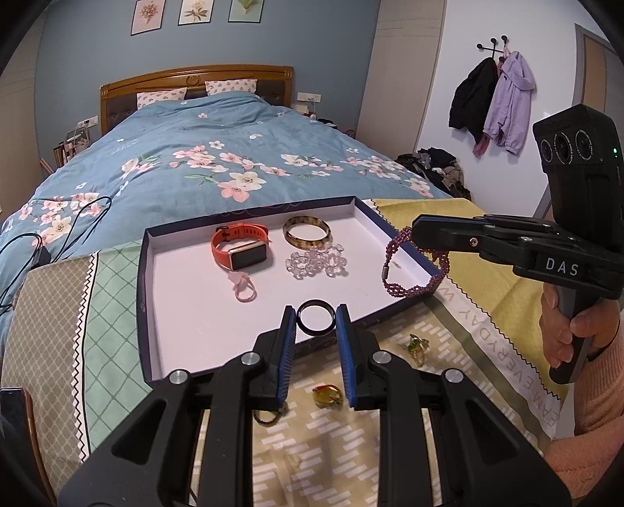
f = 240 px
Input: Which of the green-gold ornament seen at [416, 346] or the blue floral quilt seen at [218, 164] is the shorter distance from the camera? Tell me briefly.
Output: Pretty sure it's the green-gold ornament.
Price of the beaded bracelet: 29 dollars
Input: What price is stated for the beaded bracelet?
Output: The stated price of the beaded bracelet is 29 dollars.
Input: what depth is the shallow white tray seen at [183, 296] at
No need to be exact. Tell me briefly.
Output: Depth: 206 mm.
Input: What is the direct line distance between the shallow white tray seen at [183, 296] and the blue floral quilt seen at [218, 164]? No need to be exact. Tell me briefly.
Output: Around 504 mm.
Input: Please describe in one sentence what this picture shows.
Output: A gripper holds a dark ring above a shallow tray of jewellery and a watch in a bedroom, while a hand operates another black gripper device holding a beaded bracelet.
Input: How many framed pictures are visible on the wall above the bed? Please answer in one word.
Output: Three
